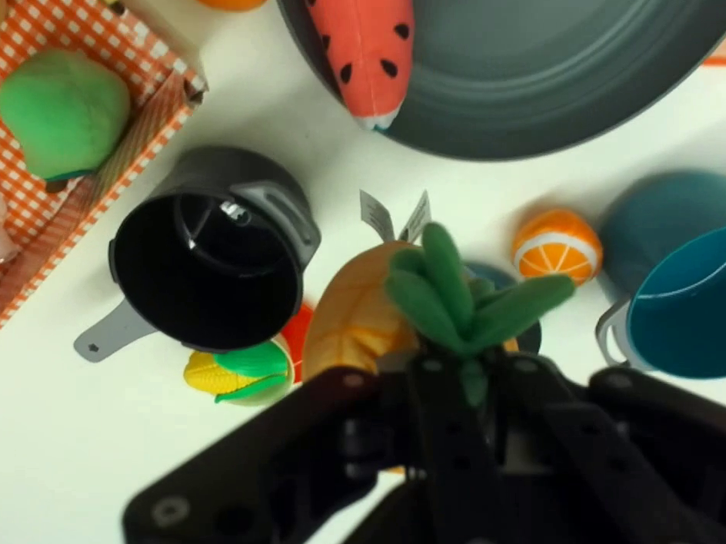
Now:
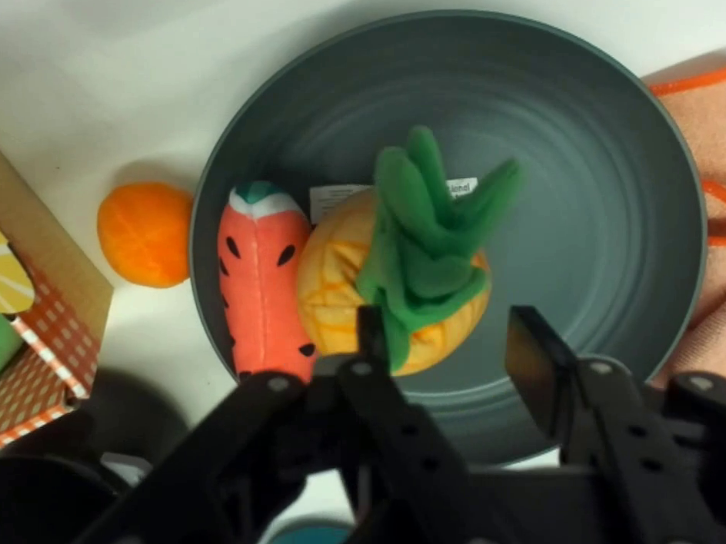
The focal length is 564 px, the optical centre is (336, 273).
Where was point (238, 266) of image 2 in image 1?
out of view
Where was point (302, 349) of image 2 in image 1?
[398, 30]
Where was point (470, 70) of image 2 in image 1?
out of view
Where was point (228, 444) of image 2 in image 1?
on the gripper
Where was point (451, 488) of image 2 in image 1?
on the gripper
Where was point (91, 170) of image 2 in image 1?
out of view
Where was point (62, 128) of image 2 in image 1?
out of view
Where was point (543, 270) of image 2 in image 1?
out of view
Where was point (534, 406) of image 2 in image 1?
on the gripper
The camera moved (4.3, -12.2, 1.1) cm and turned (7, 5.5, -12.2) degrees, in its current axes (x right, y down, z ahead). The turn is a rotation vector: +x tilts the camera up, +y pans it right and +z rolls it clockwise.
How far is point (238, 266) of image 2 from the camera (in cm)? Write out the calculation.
In image 1: out of view, so can't triangulate
Estimated depth ~ 26.7 cm
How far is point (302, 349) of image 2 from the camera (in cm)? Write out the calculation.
In image 1: (398, 30)
Lens distortion: small
Without the rotation = (398, 30) rotated by (-7, -5.5, 12.2) degrees = (383, 121)
Disparity in y = 121 - 349 = -228 px
Pixels from centre = 121 - 273 = -152 px
Depth = (focal length * move down - pixels from centre * move ahead) / disparity = (564 * (-12.2) - (-152) * 1.1) / (-228) = (-6880.8 - (-167.2)) / (-228) = -6713.6 / (-228) = 29.4 cm
